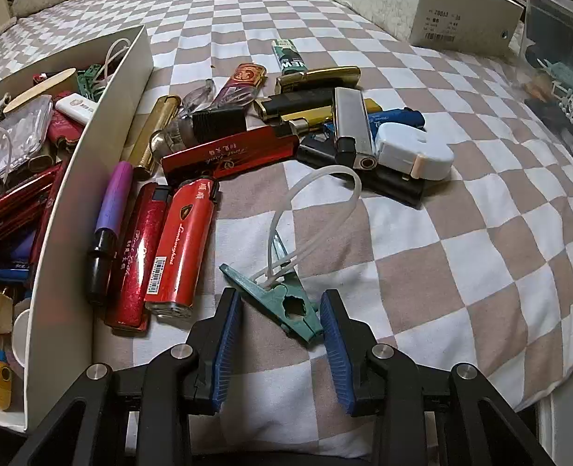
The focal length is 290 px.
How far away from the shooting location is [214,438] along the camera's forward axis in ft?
0.311

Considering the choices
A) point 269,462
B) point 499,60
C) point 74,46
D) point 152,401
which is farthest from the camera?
point 499,60

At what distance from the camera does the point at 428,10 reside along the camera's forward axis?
0.240 meters

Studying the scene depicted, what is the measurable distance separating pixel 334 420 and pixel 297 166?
13.4cm

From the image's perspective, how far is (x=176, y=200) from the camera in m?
0.139

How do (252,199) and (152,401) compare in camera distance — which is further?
(252,199)

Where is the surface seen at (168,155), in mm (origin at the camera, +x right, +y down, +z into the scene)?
(-69, -45, 153)

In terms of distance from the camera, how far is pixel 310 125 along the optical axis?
182mm

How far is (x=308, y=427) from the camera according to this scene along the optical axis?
0.098m

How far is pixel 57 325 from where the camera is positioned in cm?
8.3

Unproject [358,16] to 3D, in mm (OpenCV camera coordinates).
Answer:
(111, -328, 335)

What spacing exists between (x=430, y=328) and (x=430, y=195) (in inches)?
3.15

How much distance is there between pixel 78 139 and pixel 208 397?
0.174m

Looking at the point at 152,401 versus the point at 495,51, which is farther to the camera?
the point at 495,51

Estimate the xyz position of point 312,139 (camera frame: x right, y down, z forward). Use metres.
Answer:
(0.016, -0.056, 0.167)

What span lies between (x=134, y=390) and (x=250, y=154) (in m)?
0.133

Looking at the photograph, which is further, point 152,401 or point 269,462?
point 269,462

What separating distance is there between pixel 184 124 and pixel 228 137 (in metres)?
0.031

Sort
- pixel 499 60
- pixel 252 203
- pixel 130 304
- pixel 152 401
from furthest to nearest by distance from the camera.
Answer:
pixel 499 60 → pixel 252 203 → pixel 130 304 → pixel 152 401

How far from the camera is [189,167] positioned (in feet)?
0.491

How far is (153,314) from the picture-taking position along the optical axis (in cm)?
11.5

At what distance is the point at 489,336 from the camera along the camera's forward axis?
107 mm

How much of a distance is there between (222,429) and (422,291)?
0.108 metres
